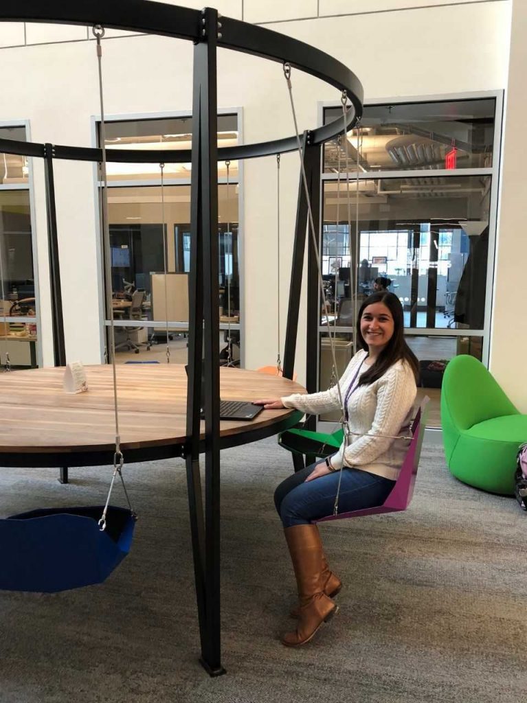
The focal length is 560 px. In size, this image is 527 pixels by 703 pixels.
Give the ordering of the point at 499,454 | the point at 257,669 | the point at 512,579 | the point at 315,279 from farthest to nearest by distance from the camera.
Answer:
1. the point at 315,279
2. the point at 499,454
3. the point at 512,579
4. the point at 257,669

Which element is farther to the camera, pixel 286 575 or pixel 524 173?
pixel 524 173

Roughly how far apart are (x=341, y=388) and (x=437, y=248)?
2.60m

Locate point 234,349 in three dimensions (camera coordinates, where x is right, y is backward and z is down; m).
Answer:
(-0.26, -5.08, -0.02)

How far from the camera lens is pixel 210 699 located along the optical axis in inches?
70.9

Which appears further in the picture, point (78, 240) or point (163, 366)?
point (78, 240)

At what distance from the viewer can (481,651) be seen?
2.05m

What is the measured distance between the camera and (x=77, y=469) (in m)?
4.08

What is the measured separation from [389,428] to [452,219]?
9.72ft

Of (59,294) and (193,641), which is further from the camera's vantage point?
(59,294)

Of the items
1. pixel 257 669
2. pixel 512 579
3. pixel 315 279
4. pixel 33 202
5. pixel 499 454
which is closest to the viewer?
pixel 257 669

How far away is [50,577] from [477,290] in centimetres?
390

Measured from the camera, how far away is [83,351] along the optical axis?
530 cm

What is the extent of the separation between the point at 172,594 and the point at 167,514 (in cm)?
84

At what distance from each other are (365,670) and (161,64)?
185 inches

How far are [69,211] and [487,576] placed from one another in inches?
174

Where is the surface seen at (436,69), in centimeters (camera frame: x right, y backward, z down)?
(132, -428, -216)

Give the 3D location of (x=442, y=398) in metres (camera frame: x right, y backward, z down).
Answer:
(1.23, -3.85, 0.32)

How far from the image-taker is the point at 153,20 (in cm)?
165

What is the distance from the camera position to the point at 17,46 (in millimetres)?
5000

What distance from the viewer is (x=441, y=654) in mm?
2025

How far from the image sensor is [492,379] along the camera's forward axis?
4.10 m

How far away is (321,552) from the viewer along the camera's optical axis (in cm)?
215
